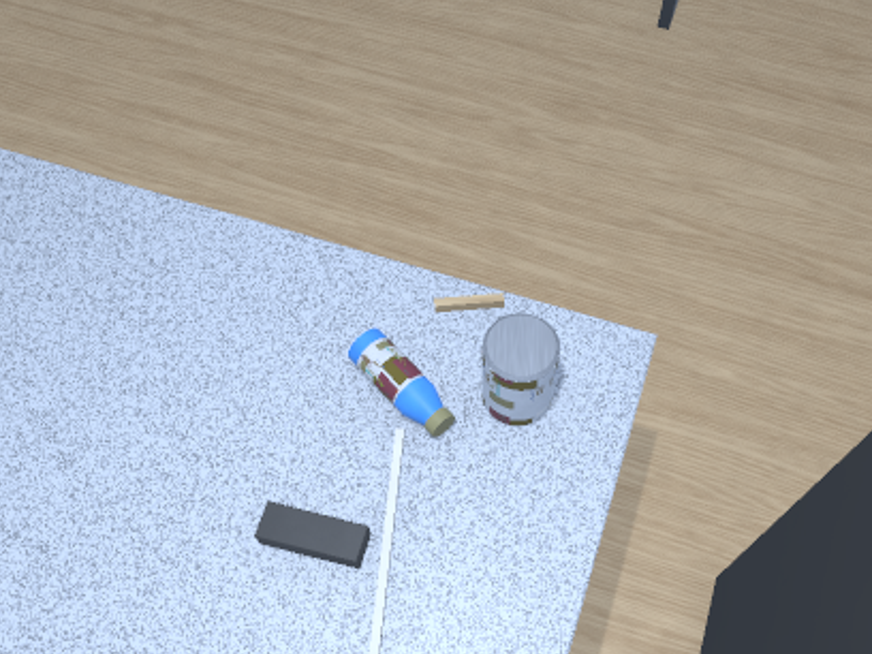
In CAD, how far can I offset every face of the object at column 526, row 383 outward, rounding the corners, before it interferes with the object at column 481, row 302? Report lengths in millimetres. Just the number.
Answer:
73
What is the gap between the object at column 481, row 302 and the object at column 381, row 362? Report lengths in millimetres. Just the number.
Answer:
67
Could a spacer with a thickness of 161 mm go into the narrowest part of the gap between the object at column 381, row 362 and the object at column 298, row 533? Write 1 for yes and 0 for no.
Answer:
0
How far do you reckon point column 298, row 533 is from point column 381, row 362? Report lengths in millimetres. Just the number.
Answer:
189
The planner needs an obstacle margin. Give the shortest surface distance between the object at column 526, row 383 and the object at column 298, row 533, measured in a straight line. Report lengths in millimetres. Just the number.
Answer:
172
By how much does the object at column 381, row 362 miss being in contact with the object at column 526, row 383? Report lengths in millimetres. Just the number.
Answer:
36
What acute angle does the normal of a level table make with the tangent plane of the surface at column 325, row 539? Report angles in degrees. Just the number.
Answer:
89
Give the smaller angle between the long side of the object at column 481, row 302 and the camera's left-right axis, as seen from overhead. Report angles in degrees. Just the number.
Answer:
4
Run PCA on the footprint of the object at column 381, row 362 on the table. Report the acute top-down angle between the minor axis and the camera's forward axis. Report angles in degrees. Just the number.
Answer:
50
